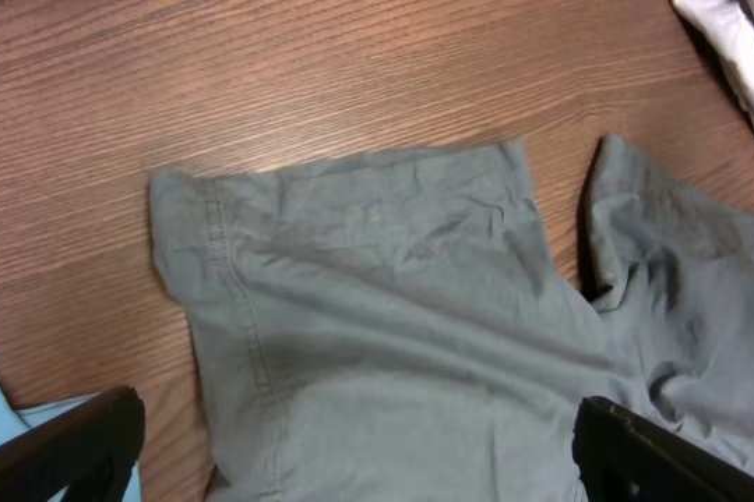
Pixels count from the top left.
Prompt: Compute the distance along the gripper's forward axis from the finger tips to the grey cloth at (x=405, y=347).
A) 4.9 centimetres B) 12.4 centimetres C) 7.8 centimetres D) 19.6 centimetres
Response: D

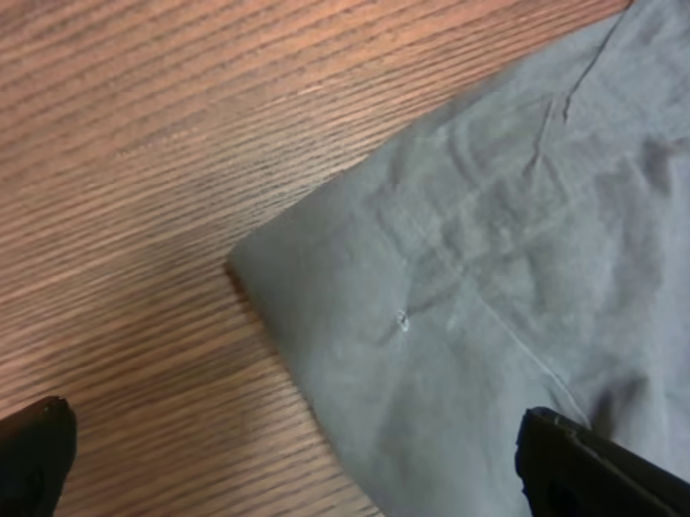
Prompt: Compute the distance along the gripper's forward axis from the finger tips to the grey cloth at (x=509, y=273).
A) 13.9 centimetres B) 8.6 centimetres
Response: B

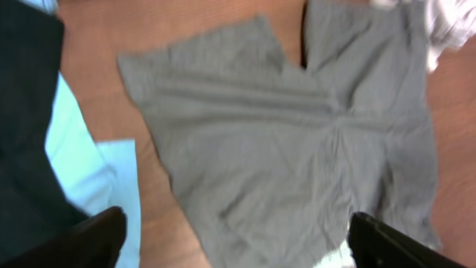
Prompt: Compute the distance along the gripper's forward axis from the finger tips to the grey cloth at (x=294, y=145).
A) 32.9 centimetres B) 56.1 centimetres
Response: A

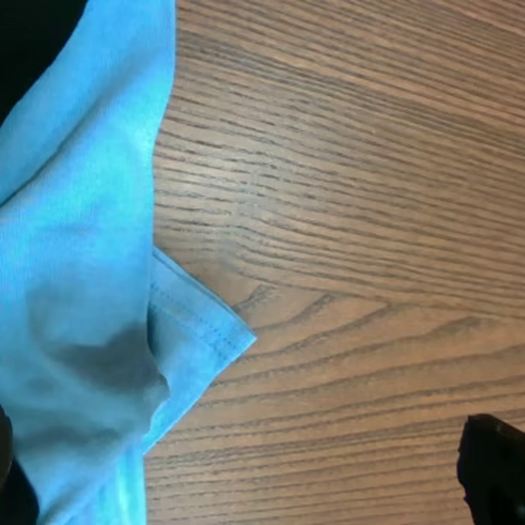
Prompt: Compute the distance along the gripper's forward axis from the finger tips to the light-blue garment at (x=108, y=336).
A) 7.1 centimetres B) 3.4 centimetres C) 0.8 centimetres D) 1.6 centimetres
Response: A

